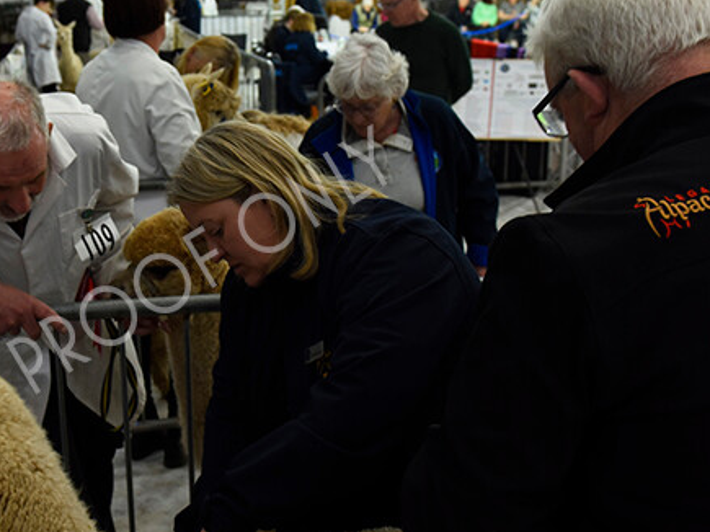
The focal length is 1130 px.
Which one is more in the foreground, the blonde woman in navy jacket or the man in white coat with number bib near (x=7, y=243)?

The blonde woman in navy jacket.

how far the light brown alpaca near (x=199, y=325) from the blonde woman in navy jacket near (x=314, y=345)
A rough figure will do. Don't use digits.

Ninety-nine centimetres.

